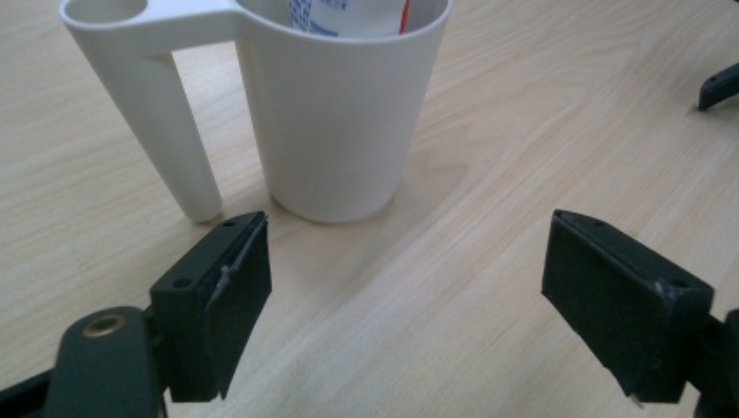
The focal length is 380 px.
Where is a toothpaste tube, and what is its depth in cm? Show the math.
Location: (332, 18)
Opposite edges: (291, 19), (406, 19)
Span in the image = 406 - 291 = 115 px
Real span ≈ 3.9 cm
Distance = focal length × real span / span in the image = 380 × 3.9 / 115 = 12.9 cm
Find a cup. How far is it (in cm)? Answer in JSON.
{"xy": [337, 87], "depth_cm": 11.6}
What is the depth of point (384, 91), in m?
0.121
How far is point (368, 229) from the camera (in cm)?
18.6
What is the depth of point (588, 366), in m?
0.158
